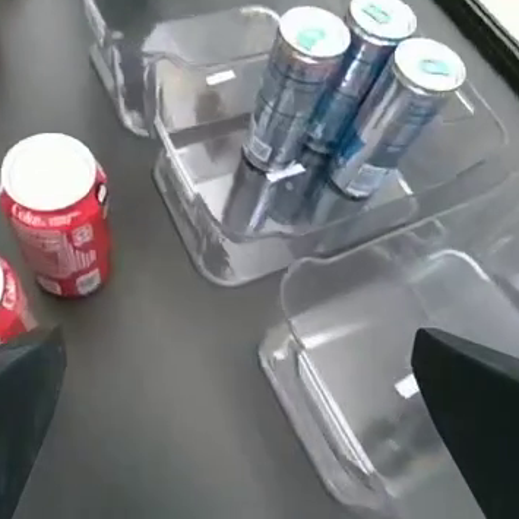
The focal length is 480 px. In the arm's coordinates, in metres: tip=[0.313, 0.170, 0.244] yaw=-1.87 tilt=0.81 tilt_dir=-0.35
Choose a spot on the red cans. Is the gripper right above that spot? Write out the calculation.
Red cans: pixel (56, 212)
Where the gripper would land: (190, 443)
Offset right in the image ≈ -0.084 m
Offset up in the image ≈ 0.114 m
Image right, in the arm's axes = (cos(yaw), sin(yaw)) = (cos(-1.87), sin(-1.87)) = (-0.295, -0.956)
Image up, in the arm's axes = (-sin(yaw), cos(yaw)) = (0.956, -0.295)
Move = offset right × image right + offset up × image up = -0.084 × (-0.295, -0.956) + 0.114 × (0.956, -0.295) = (0.134, 0.047) m
Goal = tip + move = (0.313, 0.170) + (0.134, 0.047) = (0.447, 0.217) m
Distance to move = √(0.134² + 0.047²) = 0.142 m
Lined up (within 0.02 m)? 0.142 ≥ 0.02, so no
